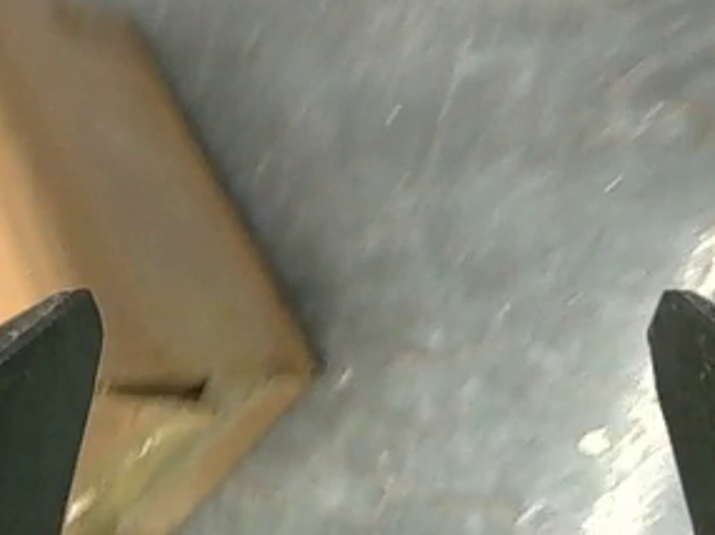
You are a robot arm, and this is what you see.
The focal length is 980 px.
Question: How far back from the lens is the spot at x=686, y=46? Give it in metres. Return JSON.
Answer: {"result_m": 0.290}

Question: Ranking the spot at x=91, y=51 and the spot at x=668, y=258 by distance from the camera, which comes out farther? Return JSON.
Answer: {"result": "spot at x=91, y=51"}

Question: Say which is nearer to the lens: the spot at x=713, y=316 or the spot at x=248, y=326. Return JSON.
Answer: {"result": "spot at x=713, y=316"}

Question: What's the depth of the spot at x=328, y=473 in this frame? Give it in metres. Return JSON.
Answer: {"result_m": 0.362}

Question: What is the direct line distance between the spot at x=253, y=383 and the spot at x=248, y=326? Give it in metres. Return JSON.
Answer: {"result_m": 0.023}

Question: I'd like the distance from the camera to the spot at x=253, y=383. Give it in metres. Return JSON.
Answer: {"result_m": 0.335}

